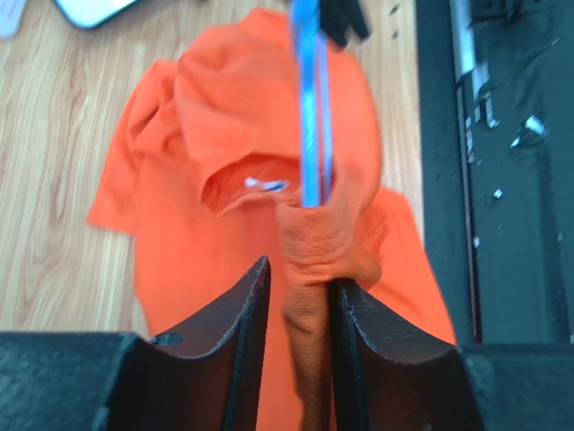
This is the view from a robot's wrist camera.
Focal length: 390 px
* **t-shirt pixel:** column 317, row 242
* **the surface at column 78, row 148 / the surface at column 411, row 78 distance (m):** 0.347
